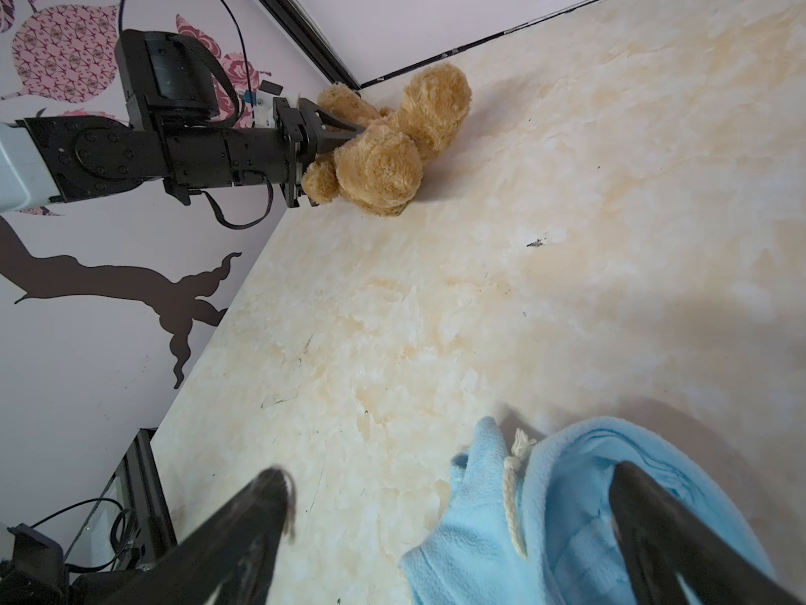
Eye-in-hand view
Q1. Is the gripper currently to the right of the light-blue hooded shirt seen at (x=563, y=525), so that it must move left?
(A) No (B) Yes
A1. A

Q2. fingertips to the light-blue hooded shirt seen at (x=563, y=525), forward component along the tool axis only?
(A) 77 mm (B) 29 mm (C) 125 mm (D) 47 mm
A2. D

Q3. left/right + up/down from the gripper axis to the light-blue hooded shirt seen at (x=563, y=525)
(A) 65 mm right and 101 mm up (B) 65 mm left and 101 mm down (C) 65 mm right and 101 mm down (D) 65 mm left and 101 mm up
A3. C

